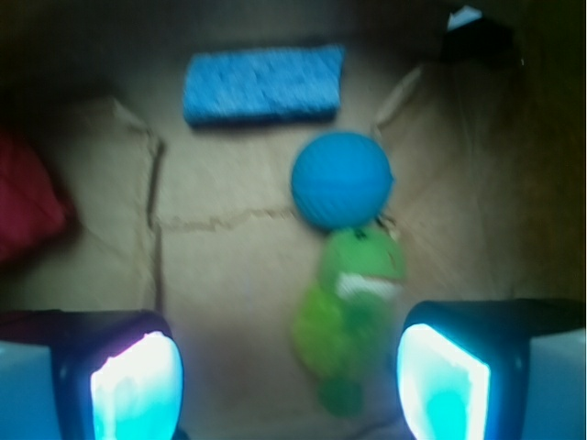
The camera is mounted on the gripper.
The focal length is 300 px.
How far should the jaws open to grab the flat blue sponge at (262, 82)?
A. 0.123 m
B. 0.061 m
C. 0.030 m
C
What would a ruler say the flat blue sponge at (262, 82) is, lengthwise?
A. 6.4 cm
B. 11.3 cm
A
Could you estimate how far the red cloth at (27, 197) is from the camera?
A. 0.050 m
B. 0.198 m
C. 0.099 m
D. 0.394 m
C
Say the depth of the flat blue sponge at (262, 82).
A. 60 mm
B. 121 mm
B
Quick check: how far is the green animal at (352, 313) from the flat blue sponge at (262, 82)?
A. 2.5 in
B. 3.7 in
B
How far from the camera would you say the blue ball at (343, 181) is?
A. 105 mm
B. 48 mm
A
